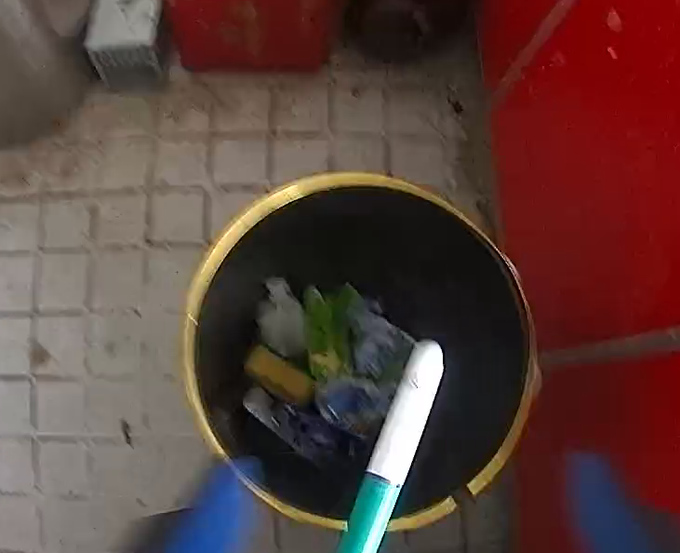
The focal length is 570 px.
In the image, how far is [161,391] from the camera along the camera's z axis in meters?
0.828

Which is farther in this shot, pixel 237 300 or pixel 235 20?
pixel 235 20

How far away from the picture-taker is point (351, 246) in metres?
0.504

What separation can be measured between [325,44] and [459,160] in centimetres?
29.7

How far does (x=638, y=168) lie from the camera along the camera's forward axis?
443 mm

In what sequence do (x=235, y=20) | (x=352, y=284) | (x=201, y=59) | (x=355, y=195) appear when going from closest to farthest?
(x=355, y=195)
(x=352, y=284)
(x=235, y=20)
(x=201, y=59)

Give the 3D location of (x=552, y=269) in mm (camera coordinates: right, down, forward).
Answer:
(243, -10, 627)

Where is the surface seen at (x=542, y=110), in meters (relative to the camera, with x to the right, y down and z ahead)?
(0.240, -0.204, 0.641)

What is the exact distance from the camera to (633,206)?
0.452 meters

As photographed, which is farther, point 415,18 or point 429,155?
point 429,155

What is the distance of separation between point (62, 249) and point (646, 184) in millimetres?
833

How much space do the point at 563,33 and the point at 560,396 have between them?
0.412m

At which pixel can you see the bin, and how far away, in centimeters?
[361,194], 41.5 centimeters

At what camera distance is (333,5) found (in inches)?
31.21

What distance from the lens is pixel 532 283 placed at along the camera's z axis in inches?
27.08

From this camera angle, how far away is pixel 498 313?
421mm

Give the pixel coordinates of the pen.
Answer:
(393, 464)

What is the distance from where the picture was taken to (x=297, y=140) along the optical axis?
930 millimetres

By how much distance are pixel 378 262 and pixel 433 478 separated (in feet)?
0.691
